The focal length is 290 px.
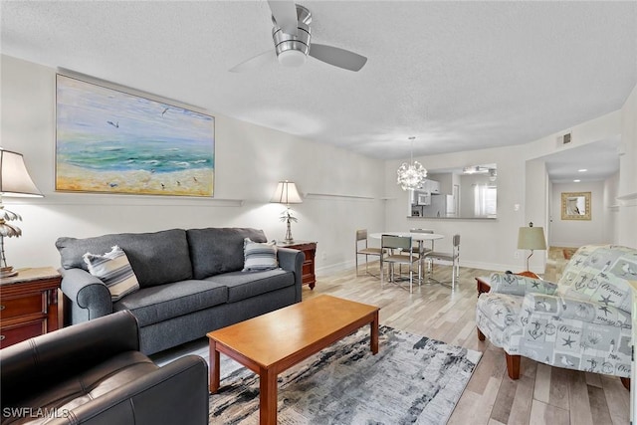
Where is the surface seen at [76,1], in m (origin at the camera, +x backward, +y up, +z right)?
(-1.65, 1.21, -1.39)

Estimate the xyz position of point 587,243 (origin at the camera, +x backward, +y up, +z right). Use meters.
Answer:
(-8.41, -0.90, 7.83)

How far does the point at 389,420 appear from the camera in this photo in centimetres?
159

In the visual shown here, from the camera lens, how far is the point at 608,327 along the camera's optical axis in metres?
1.72

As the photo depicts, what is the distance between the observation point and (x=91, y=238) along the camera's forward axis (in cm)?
248

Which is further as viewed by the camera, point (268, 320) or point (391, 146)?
point (391, 146)

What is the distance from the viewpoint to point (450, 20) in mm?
1794

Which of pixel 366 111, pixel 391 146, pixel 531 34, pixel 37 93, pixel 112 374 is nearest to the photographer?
pixel 112 374

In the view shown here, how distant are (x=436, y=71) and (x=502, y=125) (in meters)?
2.17

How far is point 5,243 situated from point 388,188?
6.11 meters

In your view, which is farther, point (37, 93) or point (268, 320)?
point (37, 93)

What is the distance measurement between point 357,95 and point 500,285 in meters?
2.19

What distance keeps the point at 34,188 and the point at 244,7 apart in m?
1.89

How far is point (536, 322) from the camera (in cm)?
186

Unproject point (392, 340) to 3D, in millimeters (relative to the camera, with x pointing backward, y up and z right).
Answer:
(-2523, -1120, 647)

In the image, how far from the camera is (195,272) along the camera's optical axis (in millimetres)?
2896

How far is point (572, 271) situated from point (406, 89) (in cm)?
207

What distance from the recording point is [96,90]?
264cm

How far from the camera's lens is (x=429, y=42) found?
202 cm

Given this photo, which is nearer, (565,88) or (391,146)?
(565,88)

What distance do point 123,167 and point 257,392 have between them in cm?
240

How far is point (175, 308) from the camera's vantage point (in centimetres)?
220

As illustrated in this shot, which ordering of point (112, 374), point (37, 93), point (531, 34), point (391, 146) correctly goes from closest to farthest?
point (112, 374), point (531, 34), point (37, 93), point (391, 146)
